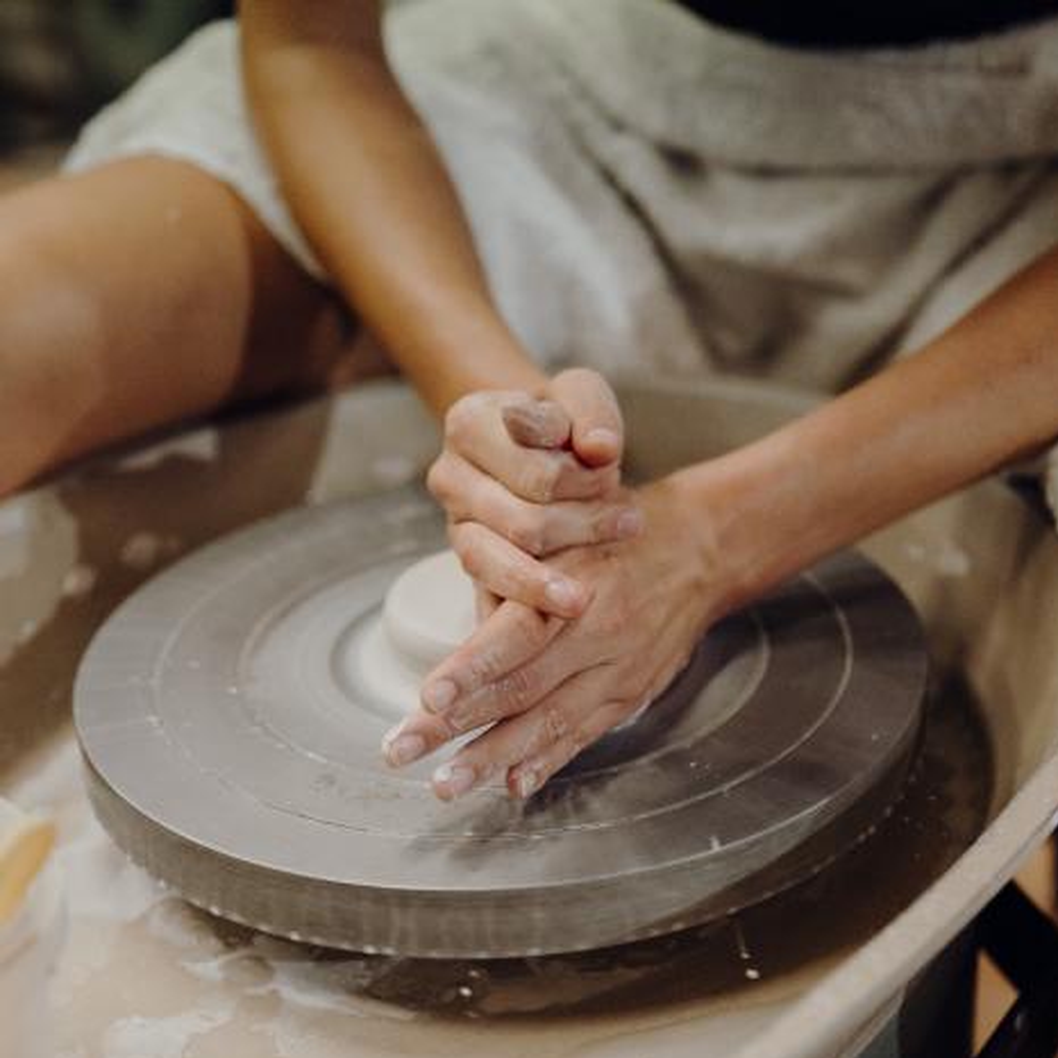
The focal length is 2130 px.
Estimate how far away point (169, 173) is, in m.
1.03
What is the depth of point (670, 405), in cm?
110.7
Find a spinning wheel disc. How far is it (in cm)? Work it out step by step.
Pixel: (477, 870)
Opposite edges: (82, 741), (907, 768)
Span in the image = √((907 - 82)² + (768 - 741)²) = 825 px
Physical span ≈ 32.5 cm
Distance = focal length × physical span / span in the image = 2130 × 32.5 / 825 = 83.9 cm
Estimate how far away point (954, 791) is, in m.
0.93
